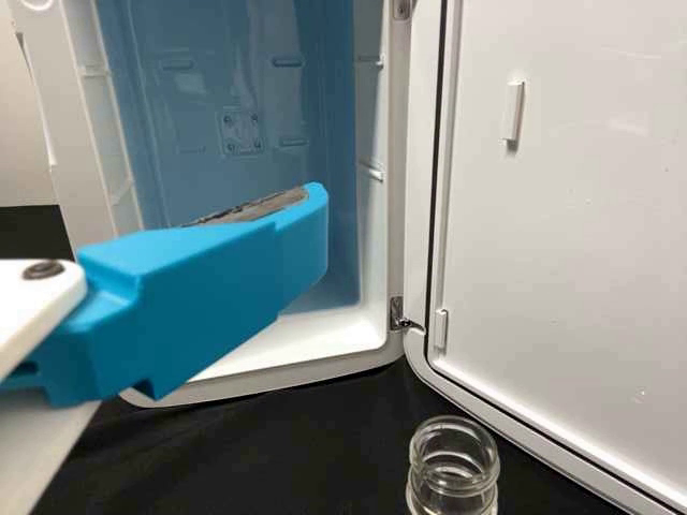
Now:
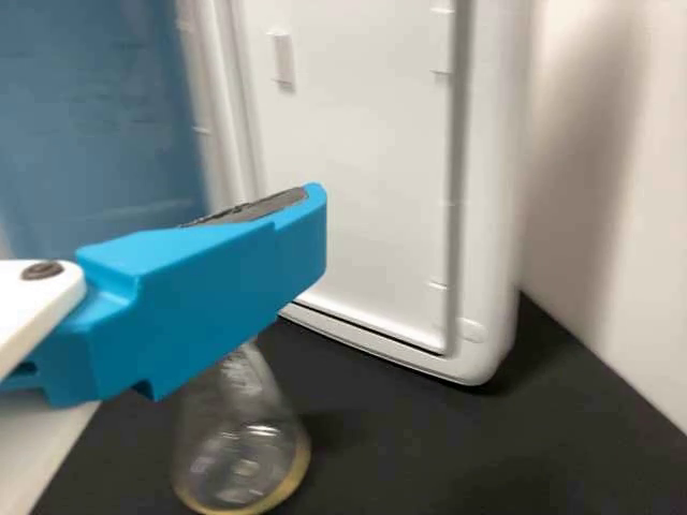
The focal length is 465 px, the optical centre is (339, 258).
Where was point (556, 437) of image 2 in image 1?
out of view
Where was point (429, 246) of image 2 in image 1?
out of view
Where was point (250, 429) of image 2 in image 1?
out of view
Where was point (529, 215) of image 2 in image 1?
out of view
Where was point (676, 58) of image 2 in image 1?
out of view
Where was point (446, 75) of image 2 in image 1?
out of view
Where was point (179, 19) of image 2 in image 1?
[372, 54]
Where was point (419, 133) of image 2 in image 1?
out of view
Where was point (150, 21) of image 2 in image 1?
[312, 43]
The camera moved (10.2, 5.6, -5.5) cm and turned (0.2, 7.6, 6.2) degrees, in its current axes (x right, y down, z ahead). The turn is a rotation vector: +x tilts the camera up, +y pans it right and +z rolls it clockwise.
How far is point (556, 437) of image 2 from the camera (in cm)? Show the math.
Match in image 1: out of view, so can't triangulate
Depth ≈ 30.9 cm
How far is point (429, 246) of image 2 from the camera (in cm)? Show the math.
Match in image 1: out of view, so can't triangulate
Depth ≈ 32.4 cm
